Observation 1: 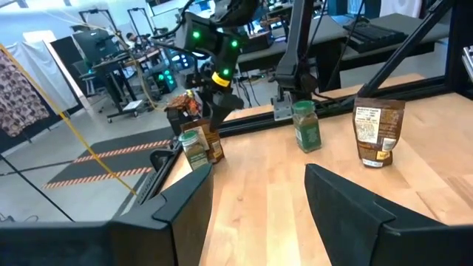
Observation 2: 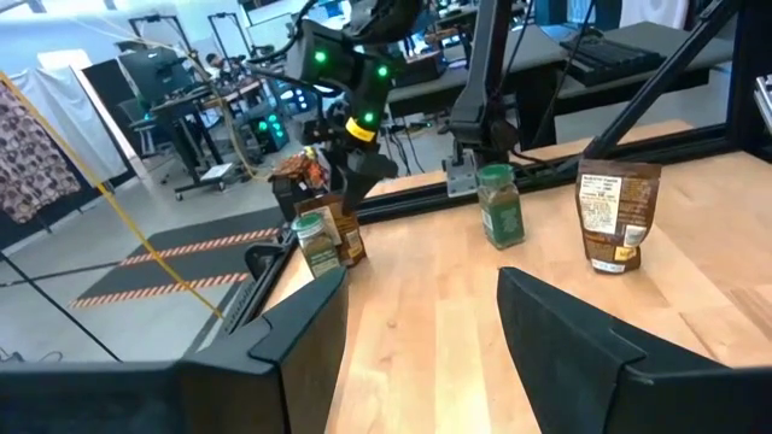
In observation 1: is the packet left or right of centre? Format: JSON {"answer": "right"}
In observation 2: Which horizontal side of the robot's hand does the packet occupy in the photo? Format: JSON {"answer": "right"}
